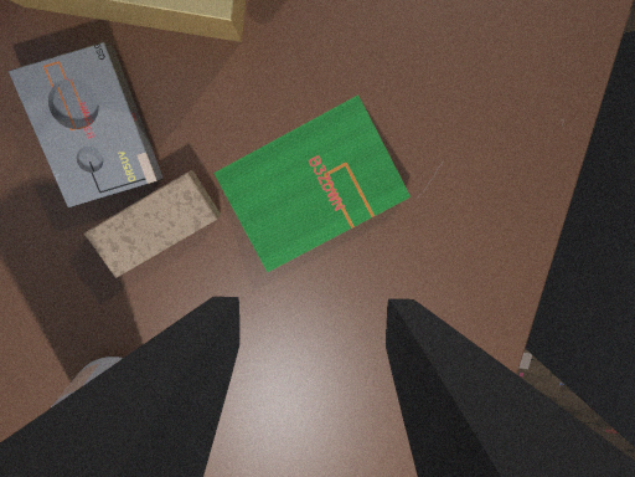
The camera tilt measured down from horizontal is 76°.
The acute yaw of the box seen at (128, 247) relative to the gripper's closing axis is 30°.
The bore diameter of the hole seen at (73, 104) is 2.7 centimetres.
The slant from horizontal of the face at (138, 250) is 0°.
